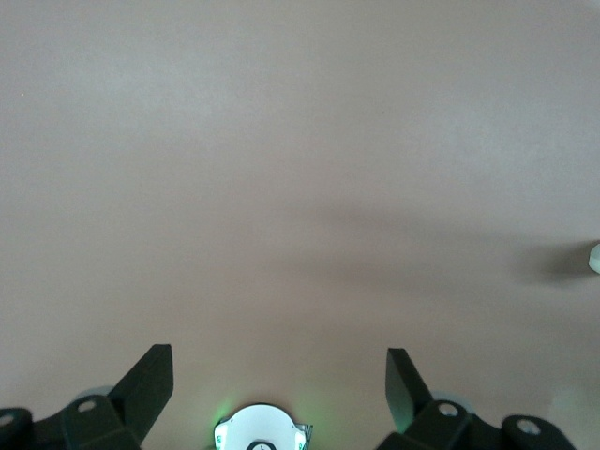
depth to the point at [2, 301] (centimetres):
66.4
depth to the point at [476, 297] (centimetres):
72.2
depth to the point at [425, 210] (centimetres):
67.5
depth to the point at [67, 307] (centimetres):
67.5
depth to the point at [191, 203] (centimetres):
64.5
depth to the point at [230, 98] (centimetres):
61.0
